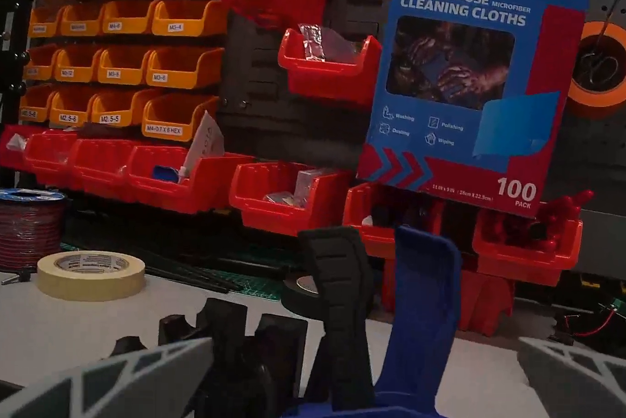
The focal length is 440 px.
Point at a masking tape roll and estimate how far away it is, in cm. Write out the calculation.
Position in the image: (127, 280)
Endpoints: (36, 276), (144, 276)
Span in the image = 144 - 36 = 108 px
Real span: about 11.1 cm
Depth = focal length * real span / span in the image = 440 * 11.1 / 108 = 45.2 cm
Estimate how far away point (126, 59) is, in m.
0.70
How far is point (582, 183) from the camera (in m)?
0.59
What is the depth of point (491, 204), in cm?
42.6
